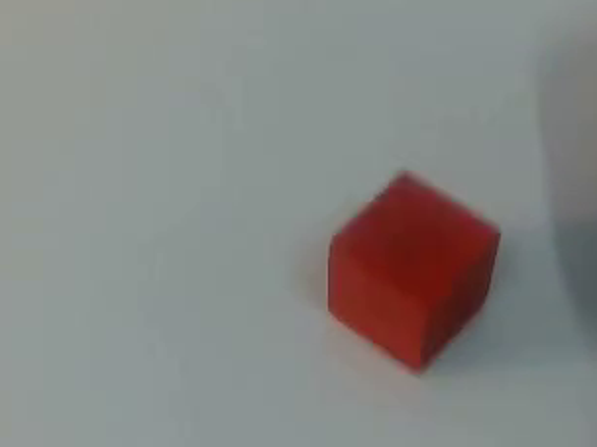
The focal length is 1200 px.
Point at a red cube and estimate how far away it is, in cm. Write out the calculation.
Position in the image: (413, 259)
Edges: (364, 336), (453, 203)
Size in the image = sqrt((453 - 364)^2 + (336 - 203)^2) = 160 px
True size: about 6.5 cm
Distance from the camera = focal length * true size / size in the image = 1200 * 6.5 / 160 = 48.8 cm
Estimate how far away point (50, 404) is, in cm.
49.1
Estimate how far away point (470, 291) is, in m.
0.482
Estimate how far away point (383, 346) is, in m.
0.496
